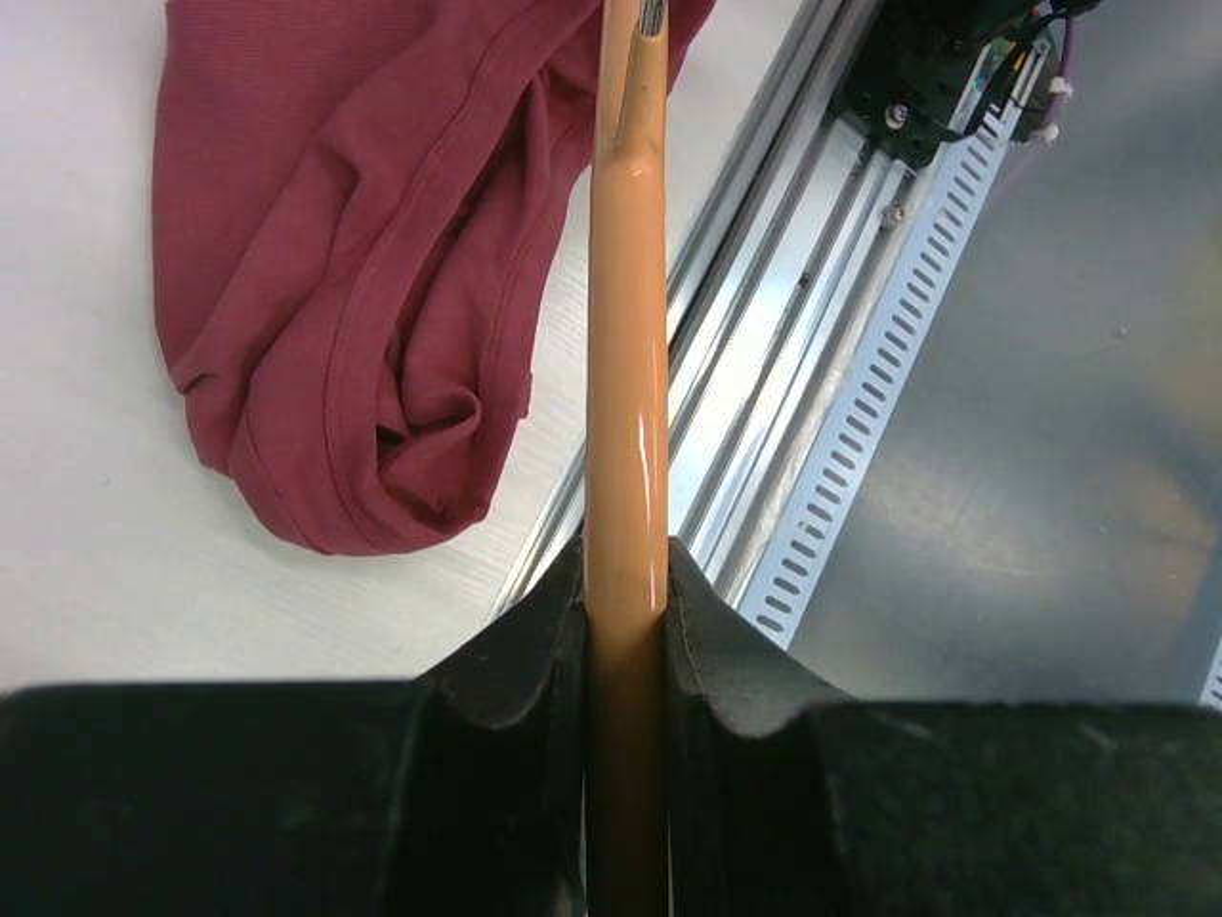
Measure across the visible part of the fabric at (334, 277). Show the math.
Physical size ≈ 15.1 cm
Edge pixels: (155, 277), (545, 277)
Apparent size = 545 - 155 = 390 px
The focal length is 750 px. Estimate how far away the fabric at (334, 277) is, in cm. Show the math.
Distance from the camera = focal length · physical size / apparent size = 750 · 15.1 / 390 = 29.0 cm
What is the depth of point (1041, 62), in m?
0.461
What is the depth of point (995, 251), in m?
0.456
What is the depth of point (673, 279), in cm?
38.1
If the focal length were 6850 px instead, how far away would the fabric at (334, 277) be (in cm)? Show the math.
Distance from the camera = focal length · physical size / apparent size = 6850 · 15.1 / 390 = 265.2 cm
